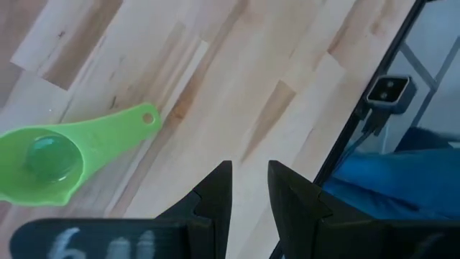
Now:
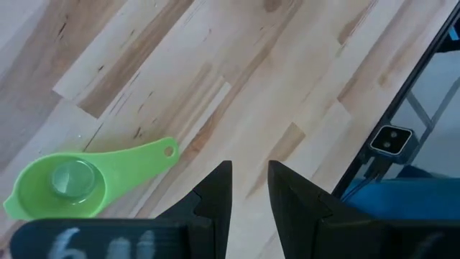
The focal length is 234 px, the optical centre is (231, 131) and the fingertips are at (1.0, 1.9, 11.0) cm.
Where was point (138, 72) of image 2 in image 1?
[104, 36]
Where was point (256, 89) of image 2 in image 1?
[236, 47]
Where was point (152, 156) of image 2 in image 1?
[130, 124]
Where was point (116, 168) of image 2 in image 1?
[92, 140]
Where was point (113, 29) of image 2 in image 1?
out of view
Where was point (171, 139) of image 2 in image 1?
[150, 106]
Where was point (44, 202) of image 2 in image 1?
[21, 182]
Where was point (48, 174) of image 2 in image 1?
[20, 150]
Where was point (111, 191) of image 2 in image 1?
[90, 166]
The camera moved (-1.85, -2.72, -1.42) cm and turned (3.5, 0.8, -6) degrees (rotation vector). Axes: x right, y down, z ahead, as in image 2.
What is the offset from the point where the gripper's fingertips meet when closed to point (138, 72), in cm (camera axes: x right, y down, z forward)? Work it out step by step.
In image 1: (104, 36)
Lens distortion: small
With the camera's turn undone = (104, 36) rotated by (-3.5, -0.8, 6) degrees = (113, 39)
Shift in y = 39 − 72 = -33 px
Pixels from centre = 39 − 131 = -92 px
Depth = (focal length × move down − pixels from centre × move ahead) / shift = (234 × (-2.72) − (-92) × (-1.42)) / (-33) = (-636.48 − 130.64) / (-33) = -767.12 / (-33) = 23.2 cm
Right of the camera = (x − centre x) × depth / focal length = (138 − 231) × 23.2 / 234 = -9.2 cm
Down from the camera = (y − centre y) × depth / focal length = (72 − 131) × 23.2 / 234 = -5.8 cm
Offset = (right, down, depth) − fingertips = (-9.2, -5.8, 23.2) − (1.0, 1.9, 11.0) = (-10.2, -7.7, 12.2) cm
Between the fingers? no
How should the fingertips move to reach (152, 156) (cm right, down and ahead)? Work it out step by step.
In image 1: (130, 124)
Lens distortion: small
With the camera's turn undone = (130, 124) rotated by (-3.5, -0.8, 6) degrees = (127, 128)
Shift in y = 128 − 156 = -28 px
Pixels from centre = 128 − 131 = -3 px
Depth = (focal length × move down − pixels from centre × move ahead) / shift = (234 × (-2.72) − (-3) × (-1.42)) / (-28) = (-636.48 − 4.26) / (-28) = -640.74 / (-28) = 22.9 cm
Right of the camera = (x − centre x) × depth / focal length = (152 − 231) × 22.9 / 234 = -7.7 cm
Down from the camera = (y − centre y) × depth / focal length = (156 − 131) × 22.9 / 234 = 2.4 cm
Offset = (right, down, depth) − fingertips = (-7.7, 2.4, 22.9) − (1.0, 1.9, 11.0) = (-8.7, 0.5, 11.9) cm
Between the fingers? no
